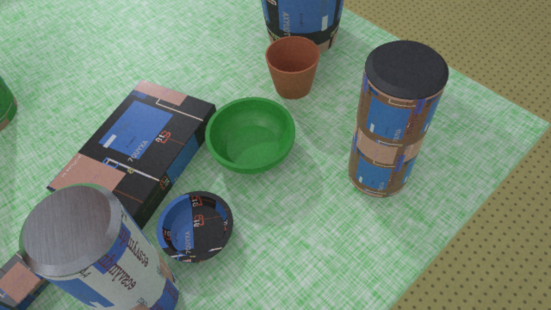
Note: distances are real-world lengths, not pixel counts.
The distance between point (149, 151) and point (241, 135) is 8.7 centimetres.
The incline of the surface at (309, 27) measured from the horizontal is 85°.
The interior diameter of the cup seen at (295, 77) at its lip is 5.0 centimetres.
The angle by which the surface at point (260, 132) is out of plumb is 90°.
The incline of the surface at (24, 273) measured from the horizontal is 0°.
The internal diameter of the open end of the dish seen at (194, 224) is 5.4 centimetres.
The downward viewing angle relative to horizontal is 55°.
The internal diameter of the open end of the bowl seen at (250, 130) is 7.4 centimetres.
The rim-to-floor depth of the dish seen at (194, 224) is 1.1 centimetres.
